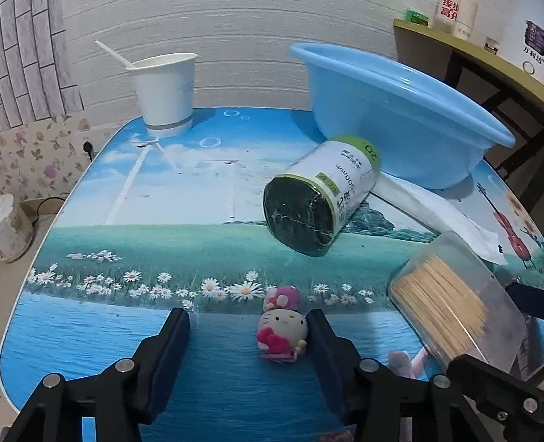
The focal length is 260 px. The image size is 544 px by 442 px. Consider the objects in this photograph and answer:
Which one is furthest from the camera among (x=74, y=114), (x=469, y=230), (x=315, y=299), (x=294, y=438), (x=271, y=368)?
(x=74, y=114)

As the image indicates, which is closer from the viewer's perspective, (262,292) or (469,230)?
(262,292)

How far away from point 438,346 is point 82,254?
224 millimetres

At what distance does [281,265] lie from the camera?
0.491ft

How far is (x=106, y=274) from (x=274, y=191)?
11.1 cm

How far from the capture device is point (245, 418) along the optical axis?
0.293 ft

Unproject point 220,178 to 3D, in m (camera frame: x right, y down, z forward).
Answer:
(-0.040, -0.034, 0.204)

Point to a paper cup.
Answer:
(165, 90)

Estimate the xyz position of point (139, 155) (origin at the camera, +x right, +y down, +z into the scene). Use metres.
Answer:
(-0.126, -0.066, 0.225)

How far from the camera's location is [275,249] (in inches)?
6.22

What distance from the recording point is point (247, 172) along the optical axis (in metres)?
0.21

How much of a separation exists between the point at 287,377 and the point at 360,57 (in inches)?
15.10

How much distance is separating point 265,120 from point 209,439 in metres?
0.30

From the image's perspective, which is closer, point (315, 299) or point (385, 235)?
point (315, 299)

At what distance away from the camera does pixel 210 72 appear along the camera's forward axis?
0.61 m

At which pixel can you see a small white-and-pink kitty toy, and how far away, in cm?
(282, 330), 10.1 cm

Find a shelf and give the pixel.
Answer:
(482, 57)

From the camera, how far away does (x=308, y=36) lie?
555 millimetres

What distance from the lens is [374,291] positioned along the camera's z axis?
14.3 centimetres

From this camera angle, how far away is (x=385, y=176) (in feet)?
0.65
